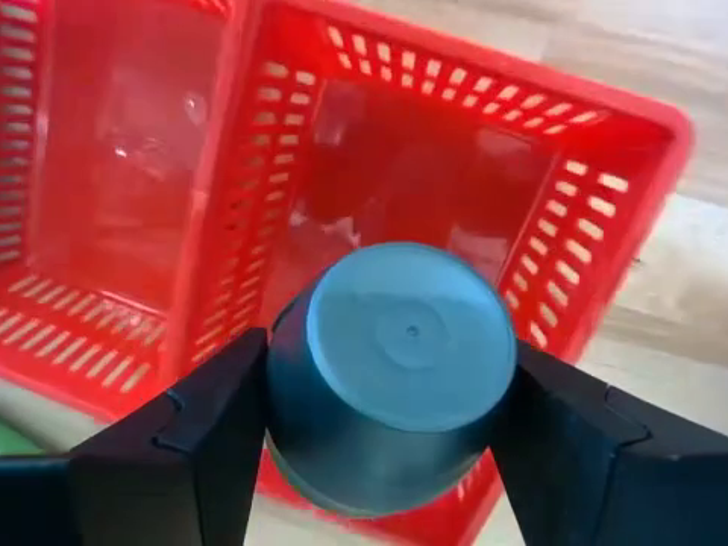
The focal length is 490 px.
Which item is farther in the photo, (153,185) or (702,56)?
(153,185)

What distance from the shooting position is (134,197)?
20.1 centimetres

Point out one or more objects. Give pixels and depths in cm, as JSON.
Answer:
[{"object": "grey bottle", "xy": [392, 376], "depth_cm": 7.3}]

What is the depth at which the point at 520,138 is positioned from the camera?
6.88 inches

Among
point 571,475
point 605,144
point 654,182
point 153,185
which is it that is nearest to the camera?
point 571,475

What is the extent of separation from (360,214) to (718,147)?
0.124 metres

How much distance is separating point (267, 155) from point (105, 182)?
0.088 meters

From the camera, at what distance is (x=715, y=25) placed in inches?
6.34

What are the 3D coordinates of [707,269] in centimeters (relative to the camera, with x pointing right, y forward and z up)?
(12.4, 18.4, 0.1)

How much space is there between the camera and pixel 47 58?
0.185m

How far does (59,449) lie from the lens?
0.825 feet

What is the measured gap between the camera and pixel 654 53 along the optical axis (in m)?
0.165

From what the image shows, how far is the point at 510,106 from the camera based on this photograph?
0.148m

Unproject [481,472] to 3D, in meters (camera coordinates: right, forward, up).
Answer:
(0.037, 0.161, -0.064)

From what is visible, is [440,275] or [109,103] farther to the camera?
[109,103]

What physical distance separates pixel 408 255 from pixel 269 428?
42mm

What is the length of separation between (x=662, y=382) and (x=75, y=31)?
0.266 m

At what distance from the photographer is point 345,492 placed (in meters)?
0.082
